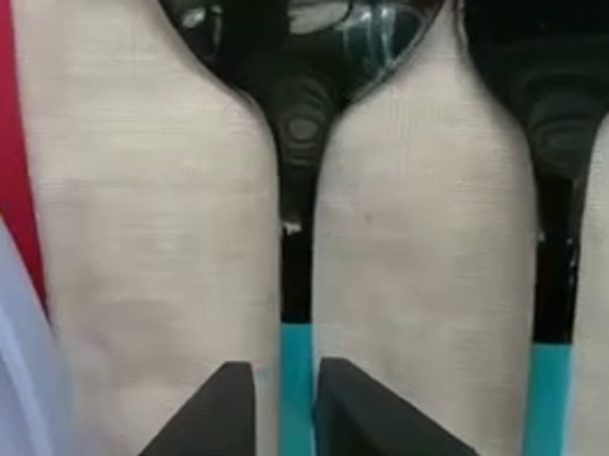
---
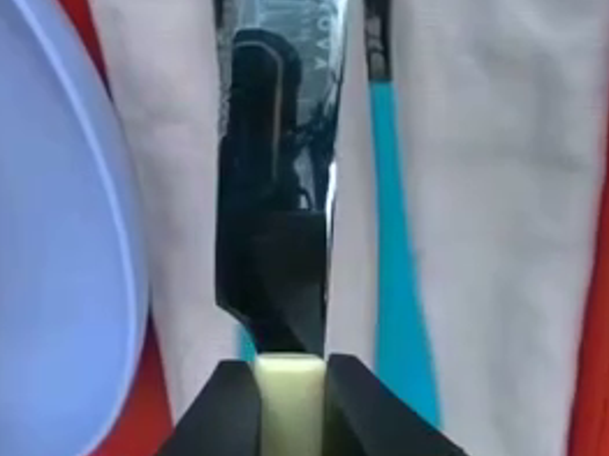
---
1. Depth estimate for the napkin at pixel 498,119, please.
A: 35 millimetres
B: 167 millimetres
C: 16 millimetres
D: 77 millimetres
B: 167 millimetres
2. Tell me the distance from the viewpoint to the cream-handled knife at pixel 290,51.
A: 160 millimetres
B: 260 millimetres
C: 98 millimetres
C: 98 millimetres
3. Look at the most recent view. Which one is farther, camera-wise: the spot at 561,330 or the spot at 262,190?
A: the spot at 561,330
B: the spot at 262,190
A: the spot at 561,330
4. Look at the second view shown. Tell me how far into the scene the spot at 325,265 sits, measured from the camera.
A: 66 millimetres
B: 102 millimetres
B: 102 millimetres
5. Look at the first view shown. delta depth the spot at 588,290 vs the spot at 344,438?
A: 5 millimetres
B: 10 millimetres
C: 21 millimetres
C: 21 millimetres
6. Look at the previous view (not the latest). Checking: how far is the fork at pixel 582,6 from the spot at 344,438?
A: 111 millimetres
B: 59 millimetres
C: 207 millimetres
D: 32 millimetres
B: 59 millimetres
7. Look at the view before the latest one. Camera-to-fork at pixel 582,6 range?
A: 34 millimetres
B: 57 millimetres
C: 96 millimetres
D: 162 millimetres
C: 96 millimetres
